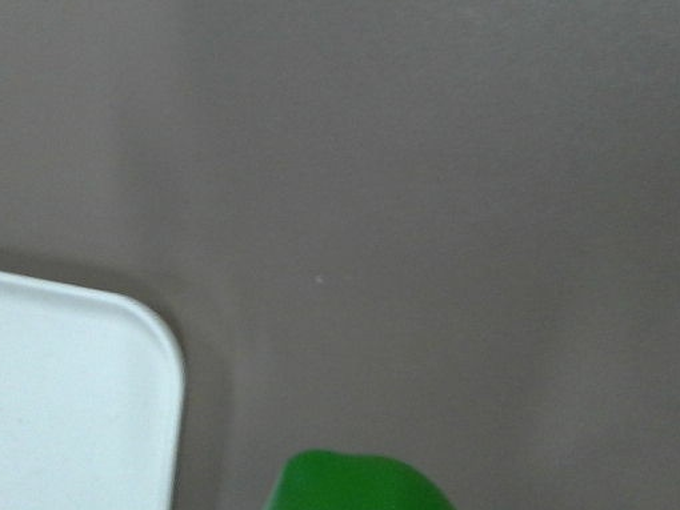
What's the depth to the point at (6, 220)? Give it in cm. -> 25.4 cm
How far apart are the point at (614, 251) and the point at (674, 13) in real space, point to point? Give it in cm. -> 8.2 cm
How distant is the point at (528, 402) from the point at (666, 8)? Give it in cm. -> 14.4 cm
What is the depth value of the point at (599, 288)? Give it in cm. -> 22.0 cm
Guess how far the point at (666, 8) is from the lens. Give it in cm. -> 20.9 cm
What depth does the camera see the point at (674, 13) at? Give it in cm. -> 20.9 cm
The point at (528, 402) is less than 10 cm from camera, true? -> no
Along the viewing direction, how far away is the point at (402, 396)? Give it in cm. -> 23.5 cm
